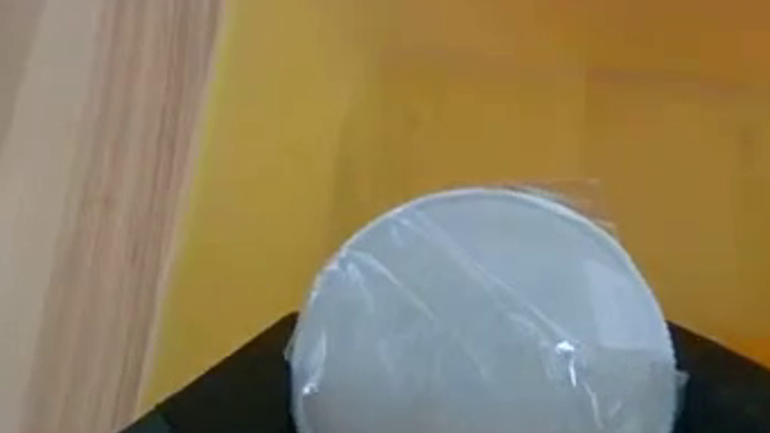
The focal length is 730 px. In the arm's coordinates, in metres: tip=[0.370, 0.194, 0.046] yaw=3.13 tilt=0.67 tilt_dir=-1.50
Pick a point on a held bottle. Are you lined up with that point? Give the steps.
Held bottle: at (484, 407)
Going straight down, the gripper lands at: (477, 341)
Offset right in the picture ≈ 0.000 m
Offset up in the picture ≈ -0.011 m
Picture right, in the arm's axes = (cos(yaw), sin(yaw)) = (cos(3.13), sin(3.13)) = (-1.000, 0.012)
Picture up, in the arm's axes = (-sin(yaw), cos(yaw)) = (-0.012, -1.000)
Move = offset right × picture right + offset up × picture up = 0.000 × (-1.000, 0.012) + (-0.011) × (-0.012, -1.000) = (0.000, 0.011) m
Goal = tip + move = (0.370, 0.194) + (0.000, 0.011) = (0.370, 0.205) m
Distance to move = √(0.000² + 0.011²) = 0.011 m
Lined up (within 0.02 m)? 0.011 < 0.02, so yes
